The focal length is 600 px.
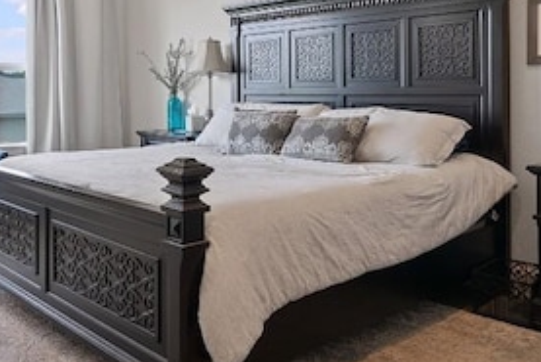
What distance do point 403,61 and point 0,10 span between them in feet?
12.0

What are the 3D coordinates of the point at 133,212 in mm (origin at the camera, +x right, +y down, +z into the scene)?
(-490, 109, 2093)

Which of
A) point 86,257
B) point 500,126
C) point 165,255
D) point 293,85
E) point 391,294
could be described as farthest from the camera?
point 293,85

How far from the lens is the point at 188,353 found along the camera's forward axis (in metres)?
1.92

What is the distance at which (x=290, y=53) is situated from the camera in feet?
14.4

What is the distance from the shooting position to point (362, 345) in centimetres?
282

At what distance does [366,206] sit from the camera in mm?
2538

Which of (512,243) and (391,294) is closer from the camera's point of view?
(391,294)

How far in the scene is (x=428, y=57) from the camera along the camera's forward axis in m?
3.71

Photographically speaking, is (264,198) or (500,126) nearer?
(264,198)

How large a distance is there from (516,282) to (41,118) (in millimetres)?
3986

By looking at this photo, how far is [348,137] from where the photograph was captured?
10.9 feet

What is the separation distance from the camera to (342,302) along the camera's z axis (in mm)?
2546

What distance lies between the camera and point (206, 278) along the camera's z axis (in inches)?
75.3

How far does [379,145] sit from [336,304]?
1.12 metres

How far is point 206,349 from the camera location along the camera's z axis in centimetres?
195

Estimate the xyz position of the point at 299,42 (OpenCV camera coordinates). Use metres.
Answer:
(0.20, -1.01, 4.32)

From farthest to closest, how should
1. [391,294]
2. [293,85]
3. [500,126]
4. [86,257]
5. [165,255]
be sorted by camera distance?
1. [293,85]
2. [500,126]
3. [391,294]
4. [86,257]
5. [165,255]

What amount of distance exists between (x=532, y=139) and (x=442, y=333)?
48.3 inches

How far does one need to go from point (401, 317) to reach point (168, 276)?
5.28 ft

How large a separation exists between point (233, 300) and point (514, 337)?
1.63 metres

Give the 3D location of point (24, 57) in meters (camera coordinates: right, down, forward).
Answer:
(-2.32, -1.16, 5.29)

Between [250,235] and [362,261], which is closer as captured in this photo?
[250,235]
